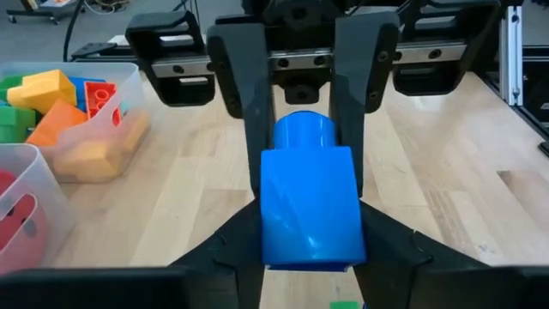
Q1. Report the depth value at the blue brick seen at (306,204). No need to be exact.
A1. The blue brick seen at (306,204) sits about 9 centimetres away.

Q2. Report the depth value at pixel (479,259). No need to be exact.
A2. Pixel (479,259) sits about 24 centimetres away.

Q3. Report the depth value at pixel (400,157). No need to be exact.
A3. Pixel (400,157) sits about 33 centimetres away.

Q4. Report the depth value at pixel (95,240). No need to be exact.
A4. Pixel (95,240) sits about 26 centimetres away.

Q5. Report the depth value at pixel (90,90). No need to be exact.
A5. Pixel (90,90) sits about 32 centimetres away.

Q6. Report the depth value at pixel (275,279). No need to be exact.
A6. Pixel (275,279) sits about 23 centimetres away.

